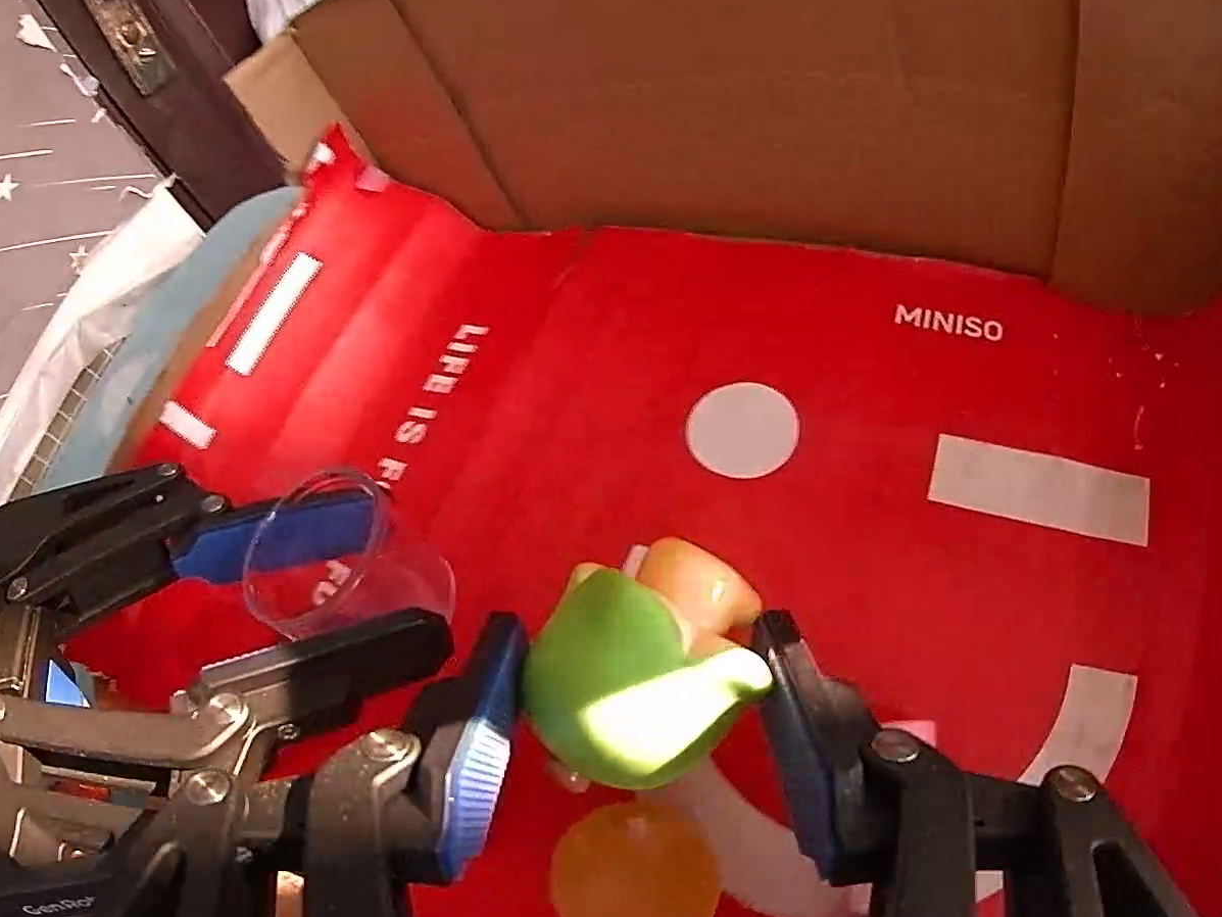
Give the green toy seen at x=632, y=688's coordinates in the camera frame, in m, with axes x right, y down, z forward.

(-0.001, 0.035, 0.097)

